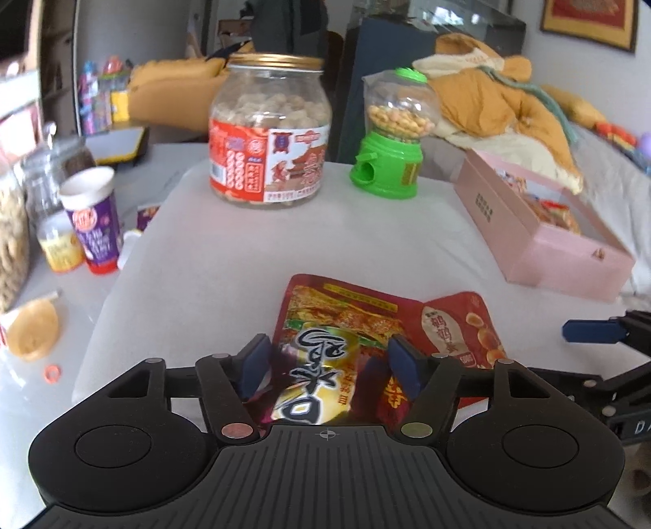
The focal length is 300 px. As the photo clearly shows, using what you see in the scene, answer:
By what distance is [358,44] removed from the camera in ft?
3.820

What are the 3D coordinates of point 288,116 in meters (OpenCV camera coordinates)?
(-0.032, -0.127, 0.231)

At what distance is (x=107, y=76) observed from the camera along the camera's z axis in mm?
1902

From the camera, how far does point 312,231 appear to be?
0.257 m

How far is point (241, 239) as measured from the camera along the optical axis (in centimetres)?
23.5

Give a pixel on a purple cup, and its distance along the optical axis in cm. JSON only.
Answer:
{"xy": [94, 220], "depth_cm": 28.1}

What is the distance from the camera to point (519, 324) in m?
0.207

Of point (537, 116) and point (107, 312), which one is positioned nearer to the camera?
point (107, 312)

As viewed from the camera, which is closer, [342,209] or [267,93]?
[267,93]

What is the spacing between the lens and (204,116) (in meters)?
1.234

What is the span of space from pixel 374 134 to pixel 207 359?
0.986 feet

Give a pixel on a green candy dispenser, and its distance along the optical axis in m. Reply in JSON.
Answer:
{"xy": [391, 134], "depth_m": 0.305}

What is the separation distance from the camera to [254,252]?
0.226m

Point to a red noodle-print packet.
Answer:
[338, 303]

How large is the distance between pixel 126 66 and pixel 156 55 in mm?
641

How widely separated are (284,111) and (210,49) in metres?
5.090

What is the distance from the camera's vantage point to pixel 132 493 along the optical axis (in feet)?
0.116

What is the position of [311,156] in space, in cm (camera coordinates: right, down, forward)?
(-1.4, -10.1, 26.2)

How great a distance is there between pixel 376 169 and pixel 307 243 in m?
0.136

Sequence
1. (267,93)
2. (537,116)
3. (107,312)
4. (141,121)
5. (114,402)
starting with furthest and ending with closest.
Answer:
(141,121), (537,116), (267,93), (107,312), (114,402)
